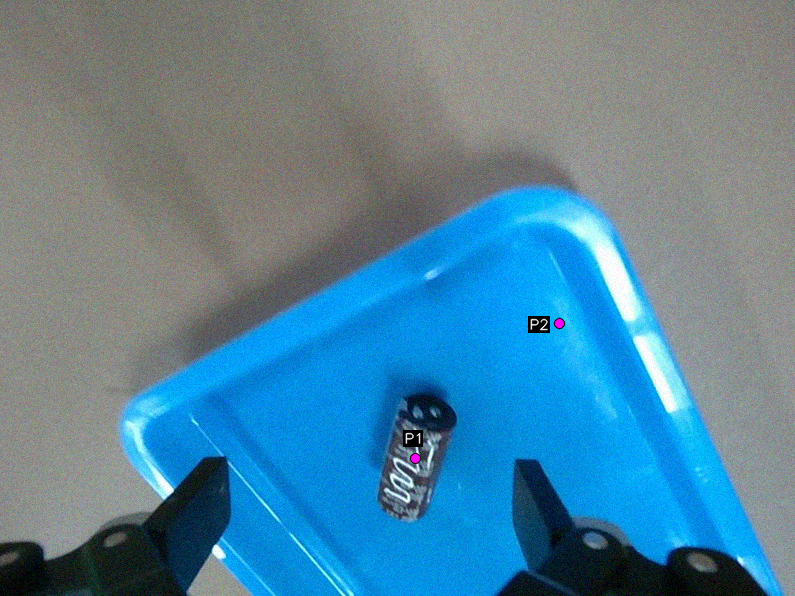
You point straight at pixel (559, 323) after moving eight centimetres to the right and five centimetres up.
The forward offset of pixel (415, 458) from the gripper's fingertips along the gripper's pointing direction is seven centimetres.
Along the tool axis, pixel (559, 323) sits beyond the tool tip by seven centimetres.
